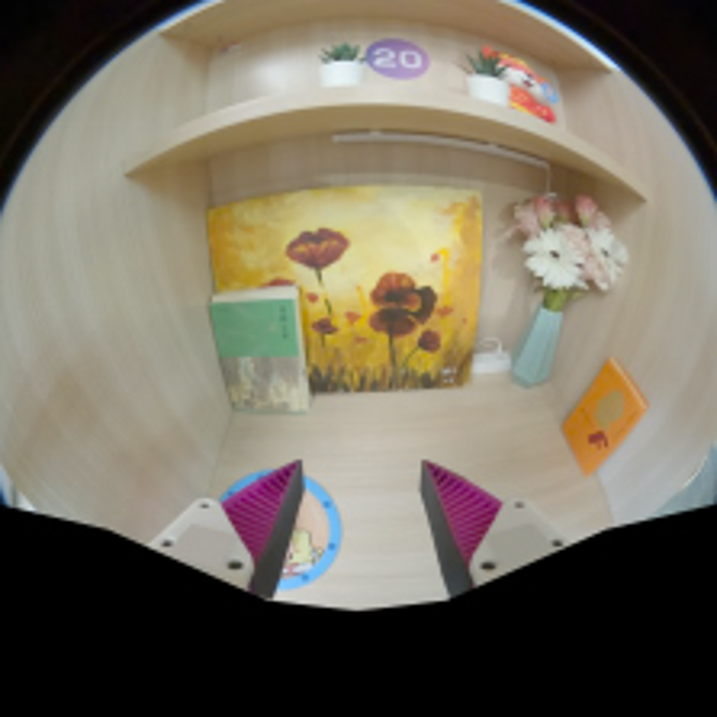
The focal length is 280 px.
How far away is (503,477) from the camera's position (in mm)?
408

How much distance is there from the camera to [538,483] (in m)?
0.38

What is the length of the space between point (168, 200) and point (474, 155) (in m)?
0.52

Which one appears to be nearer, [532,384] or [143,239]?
[143,239]

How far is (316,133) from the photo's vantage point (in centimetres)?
33.5

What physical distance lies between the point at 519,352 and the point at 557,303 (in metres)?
0.15

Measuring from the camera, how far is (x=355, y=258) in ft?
1.50

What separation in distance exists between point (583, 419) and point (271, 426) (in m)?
0.62

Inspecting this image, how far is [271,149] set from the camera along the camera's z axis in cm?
37.6

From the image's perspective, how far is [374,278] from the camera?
0.47 meters

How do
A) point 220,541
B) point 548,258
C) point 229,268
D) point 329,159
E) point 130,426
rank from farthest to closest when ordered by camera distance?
1. point 229,268
2. point 329,159
3. point 548,258
4. point 130,426
5. point 220,541

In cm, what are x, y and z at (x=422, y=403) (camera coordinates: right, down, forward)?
(13.0, 9.1, 55.6)

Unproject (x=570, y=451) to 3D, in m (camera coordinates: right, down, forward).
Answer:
(0.426, 0.189, 0.417)

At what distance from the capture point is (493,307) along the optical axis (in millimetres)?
581

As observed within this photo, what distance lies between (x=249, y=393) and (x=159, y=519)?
32.0 cm

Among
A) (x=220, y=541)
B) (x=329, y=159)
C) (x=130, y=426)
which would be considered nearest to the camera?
(x=220, y=541)

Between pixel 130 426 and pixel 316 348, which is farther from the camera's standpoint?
pixel 316 348

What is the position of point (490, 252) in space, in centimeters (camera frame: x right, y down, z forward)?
(27.1, -21.7, 50.3)

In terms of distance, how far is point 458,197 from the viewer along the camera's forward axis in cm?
39.8

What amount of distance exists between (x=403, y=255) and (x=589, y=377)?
1.477ft

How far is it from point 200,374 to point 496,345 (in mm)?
645

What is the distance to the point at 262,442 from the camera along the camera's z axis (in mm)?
499
